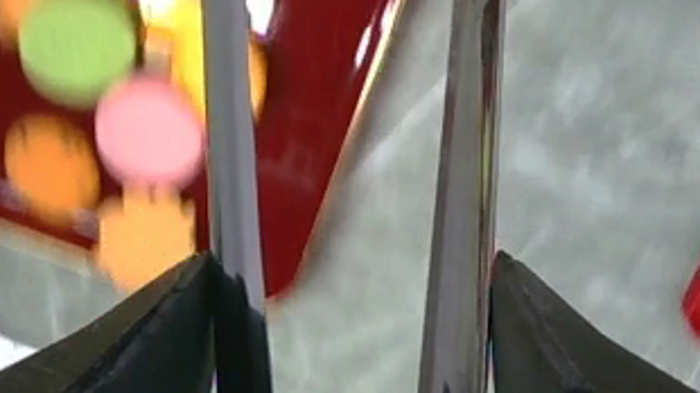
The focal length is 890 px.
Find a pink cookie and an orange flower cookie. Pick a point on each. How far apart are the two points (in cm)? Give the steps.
Pink cookie: pixel (147, 125), depth ≈ 35.7 cm
Orange flower cookie: pixel (147, 229), depth ≈ 37.7 cm
Gap across the image ≈ 4.3 cm
Depth gap = 37.7 - 35.7 = 2.0 cm
Distance = √(gap across the image² + depth gap²) = √(4.3² + 2.0²) = 4.7 cm
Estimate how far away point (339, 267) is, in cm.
39.2
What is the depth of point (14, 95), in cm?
37.2
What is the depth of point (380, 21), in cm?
34.2
